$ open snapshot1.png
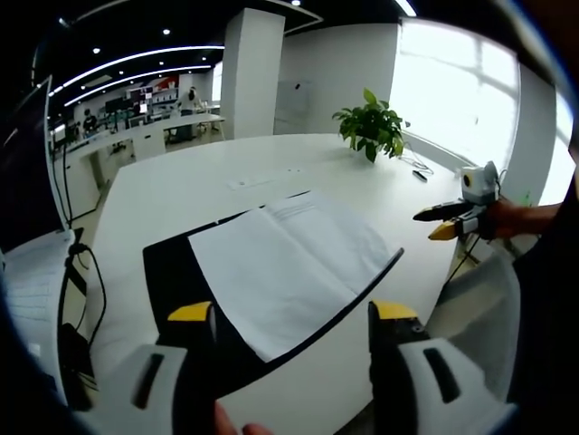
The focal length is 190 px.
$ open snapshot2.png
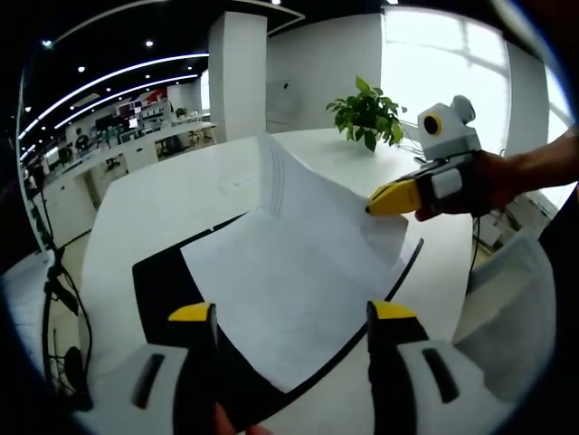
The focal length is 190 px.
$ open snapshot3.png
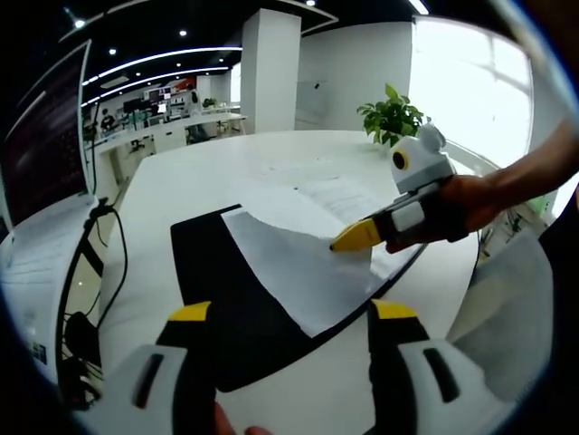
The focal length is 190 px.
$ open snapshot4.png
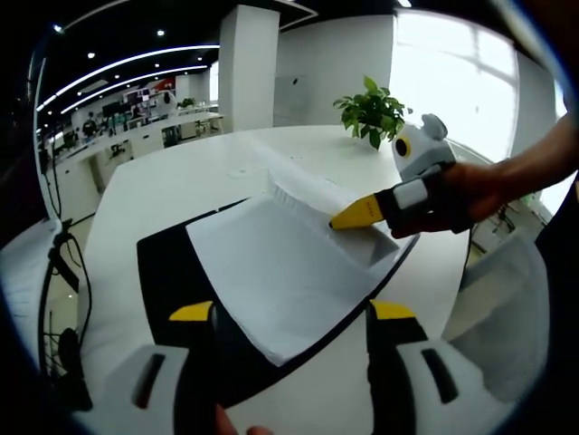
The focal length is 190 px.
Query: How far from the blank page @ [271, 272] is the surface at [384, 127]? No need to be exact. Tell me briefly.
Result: roughly 80 centimeters
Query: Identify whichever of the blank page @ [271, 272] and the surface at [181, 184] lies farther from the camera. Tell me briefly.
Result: That's the surface at [181, 184].
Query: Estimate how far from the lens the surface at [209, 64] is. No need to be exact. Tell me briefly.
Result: That's 485 centimeters.
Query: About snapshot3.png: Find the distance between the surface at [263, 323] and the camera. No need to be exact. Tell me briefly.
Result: About 20 centimeters from the camera.
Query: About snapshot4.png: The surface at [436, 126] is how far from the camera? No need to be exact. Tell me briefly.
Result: Approximately 16 centimeters.
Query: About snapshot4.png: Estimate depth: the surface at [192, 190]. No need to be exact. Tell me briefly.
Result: The camera is 44 centimeters from the surface at [192, 190].
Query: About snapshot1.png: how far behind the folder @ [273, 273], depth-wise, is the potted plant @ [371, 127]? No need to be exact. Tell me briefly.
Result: About 49 centimeters further away.
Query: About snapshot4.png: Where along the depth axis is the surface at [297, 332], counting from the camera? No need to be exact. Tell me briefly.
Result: Somewhere near 19 centimeters.
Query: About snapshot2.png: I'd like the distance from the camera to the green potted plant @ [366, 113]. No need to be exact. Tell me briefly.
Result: It's about 75 centimeters away.
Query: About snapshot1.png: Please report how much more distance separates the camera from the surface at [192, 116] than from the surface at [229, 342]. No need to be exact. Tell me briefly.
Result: It's 207 centimeters deeper.
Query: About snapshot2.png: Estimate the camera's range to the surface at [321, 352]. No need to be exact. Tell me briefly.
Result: I'd say 17 centimeters.
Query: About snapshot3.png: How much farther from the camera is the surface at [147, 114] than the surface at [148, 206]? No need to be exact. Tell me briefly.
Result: 293 centimeters behind.
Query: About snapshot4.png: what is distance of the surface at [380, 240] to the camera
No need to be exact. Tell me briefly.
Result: The camera is 18 centimeters from the surface at [380, 240].
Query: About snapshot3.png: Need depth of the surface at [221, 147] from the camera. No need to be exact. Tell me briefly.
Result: Depth: 81 centimeters.
